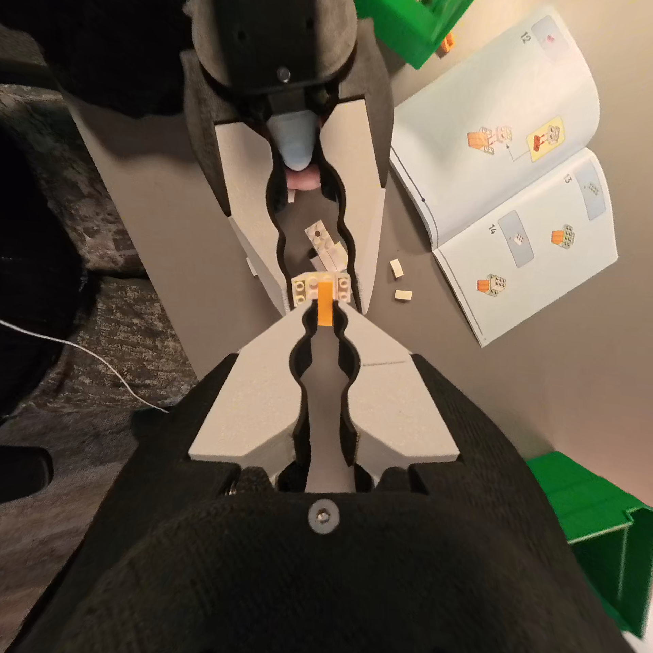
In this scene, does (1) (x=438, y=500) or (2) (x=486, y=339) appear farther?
(2) (x=486, y=339)

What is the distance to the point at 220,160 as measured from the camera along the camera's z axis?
13.1 cm

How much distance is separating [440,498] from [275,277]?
115 millimetres

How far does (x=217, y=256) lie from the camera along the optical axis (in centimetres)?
24.9

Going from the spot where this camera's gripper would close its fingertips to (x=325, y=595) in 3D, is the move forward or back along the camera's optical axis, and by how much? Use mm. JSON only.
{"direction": "back", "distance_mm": 112}

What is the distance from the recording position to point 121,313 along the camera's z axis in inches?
14.72

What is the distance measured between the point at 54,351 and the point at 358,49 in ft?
1.401

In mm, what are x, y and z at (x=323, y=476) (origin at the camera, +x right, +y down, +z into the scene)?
(-3, 182, 332)

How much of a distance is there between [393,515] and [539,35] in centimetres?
36.2

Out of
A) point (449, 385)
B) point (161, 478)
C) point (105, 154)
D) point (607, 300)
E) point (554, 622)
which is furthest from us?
point (607, 300)

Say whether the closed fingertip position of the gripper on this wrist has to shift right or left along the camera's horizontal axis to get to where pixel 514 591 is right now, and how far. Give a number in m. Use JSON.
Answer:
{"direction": "right", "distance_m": 0.029}

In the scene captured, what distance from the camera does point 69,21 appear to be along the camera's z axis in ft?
0.537

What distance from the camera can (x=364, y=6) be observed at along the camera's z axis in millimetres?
184

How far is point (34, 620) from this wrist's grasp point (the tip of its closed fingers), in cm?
82.0

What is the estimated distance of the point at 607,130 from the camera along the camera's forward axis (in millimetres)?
260

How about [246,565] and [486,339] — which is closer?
[246,565]

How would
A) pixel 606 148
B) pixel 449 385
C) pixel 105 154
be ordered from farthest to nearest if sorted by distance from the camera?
pixel 606 148
pixel 105 154
pixel 449 385

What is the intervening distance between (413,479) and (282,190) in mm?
163

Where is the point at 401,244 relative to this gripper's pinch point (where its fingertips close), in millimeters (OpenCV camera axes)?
(73, -67, 113)

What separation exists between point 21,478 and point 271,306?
1.411 feet

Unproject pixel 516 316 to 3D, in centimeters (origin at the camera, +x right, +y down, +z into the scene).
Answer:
(20.9, -1.1, 30.1)

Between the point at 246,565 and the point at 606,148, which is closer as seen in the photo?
the point at 246,565

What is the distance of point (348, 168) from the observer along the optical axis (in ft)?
0.436

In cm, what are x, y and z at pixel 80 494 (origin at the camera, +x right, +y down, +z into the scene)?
(-100.5, 68.8, 112.0)

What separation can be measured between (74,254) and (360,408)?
1.383ft

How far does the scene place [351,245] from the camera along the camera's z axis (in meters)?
0.143

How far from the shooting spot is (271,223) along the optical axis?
0.136 meters
